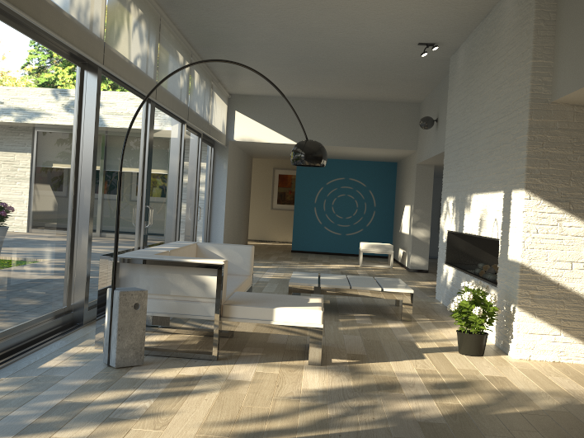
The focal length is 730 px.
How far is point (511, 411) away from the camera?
409 cm

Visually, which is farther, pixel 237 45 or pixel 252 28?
pixel 237 45

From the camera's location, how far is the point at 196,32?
8.63 m

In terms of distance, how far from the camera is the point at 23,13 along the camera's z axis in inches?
165

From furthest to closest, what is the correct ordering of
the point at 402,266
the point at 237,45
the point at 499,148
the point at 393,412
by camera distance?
the point at 402,266 → the point at 237,45 → the point at 499,148 → the point at 393,412

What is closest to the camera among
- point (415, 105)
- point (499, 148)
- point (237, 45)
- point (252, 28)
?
point (499, 148)

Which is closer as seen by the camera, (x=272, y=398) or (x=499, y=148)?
(x=272, y=398)

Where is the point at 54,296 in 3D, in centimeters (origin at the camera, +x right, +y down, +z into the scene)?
(-180, 59, 548)

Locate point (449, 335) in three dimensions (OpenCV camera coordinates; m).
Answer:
(1.39, 1.03, 6.53)

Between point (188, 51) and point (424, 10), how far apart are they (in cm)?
337

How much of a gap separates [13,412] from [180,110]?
19.7ft

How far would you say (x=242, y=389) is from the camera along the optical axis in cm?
415

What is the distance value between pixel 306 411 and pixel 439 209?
1444 centimetres

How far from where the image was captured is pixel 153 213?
8179 millimetres

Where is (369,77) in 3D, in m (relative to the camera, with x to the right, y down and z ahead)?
(1.15, -2.12, 10.94)

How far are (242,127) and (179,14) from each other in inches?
221

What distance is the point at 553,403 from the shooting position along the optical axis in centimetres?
432

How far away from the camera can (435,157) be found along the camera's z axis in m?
11.4

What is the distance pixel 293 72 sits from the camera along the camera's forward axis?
10852 millimetres

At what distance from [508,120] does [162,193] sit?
418 centimetres

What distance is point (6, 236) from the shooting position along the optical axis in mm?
4546

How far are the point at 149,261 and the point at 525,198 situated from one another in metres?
2.84

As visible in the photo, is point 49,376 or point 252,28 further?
point 252,28
